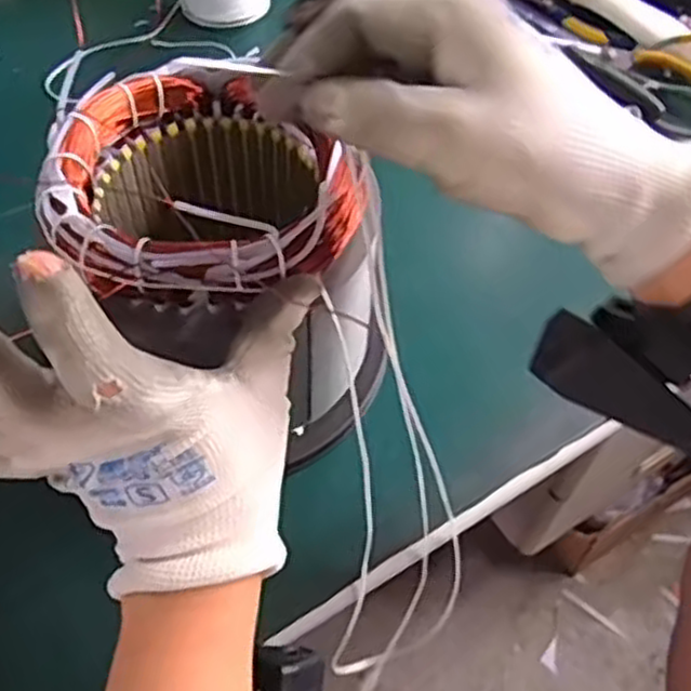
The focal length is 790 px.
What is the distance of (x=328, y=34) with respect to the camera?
0.254 metres

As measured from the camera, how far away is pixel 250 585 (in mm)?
307

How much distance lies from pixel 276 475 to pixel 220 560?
3.8 cm

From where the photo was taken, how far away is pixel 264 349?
1.007 feet

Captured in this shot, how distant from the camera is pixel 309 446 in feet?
1.435

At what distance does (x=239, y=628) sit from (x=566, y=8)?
0.618 metres

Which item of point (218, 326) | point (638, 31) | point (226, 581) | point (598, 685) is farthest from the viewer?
point (598, 685)

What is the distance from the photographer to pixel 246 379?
0.299 meters

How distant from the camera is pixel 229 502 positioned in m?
0.285

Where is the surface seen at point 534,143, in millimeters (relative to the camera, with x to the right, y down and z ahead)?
(58, -62, 236)

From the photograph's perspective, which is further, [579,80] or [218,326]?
[218,326]

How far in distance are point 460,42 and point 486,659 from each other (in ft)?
3.452

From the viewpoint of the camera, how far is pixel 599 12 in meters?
0.689

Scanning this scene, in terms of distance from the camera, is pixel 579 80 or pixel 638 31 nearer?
pixel 579 80

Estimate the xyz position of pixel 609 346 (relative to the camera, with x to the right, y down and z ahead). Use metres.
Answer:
(0.099, 0.000, 0.293)

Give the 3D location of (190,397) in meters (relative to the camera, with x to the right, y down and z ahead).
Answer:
(-0.050, 0.016, 0.263)

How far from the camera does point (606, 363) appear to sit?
29.7 cm

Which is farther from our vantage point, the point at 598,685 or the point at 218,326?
the point at 598,685

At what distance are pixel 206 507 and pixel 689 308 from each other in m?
0.184

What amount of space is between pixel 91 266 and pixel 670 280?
221mm

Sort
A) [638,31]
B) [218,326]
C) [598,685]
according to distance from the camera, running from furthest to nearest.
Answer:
1. [598,685]
2. [638,31]
3. [218,326]

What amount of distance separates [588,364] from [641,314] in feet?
0.094

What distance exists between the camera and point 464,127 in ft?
0.774
